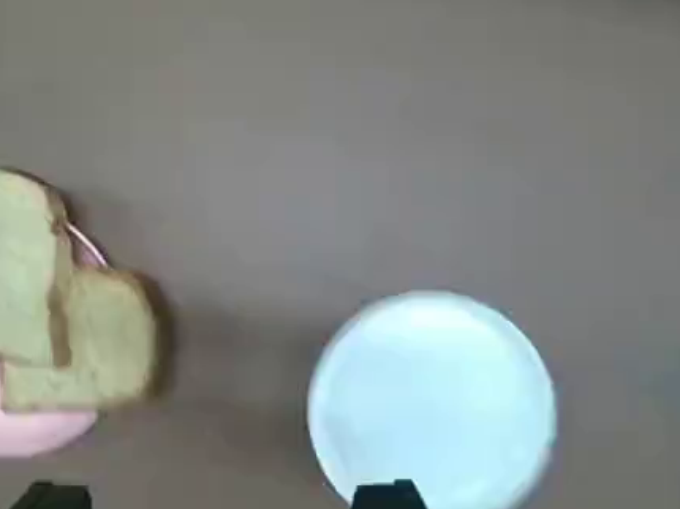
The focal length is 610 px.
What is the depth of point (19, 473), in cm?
51.1
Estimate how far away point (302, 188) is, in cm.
47.9
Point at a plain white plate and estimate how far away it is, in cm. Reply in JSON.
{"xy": [432, 407], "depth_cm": 47.8}
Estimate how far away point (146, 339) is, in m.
0.438
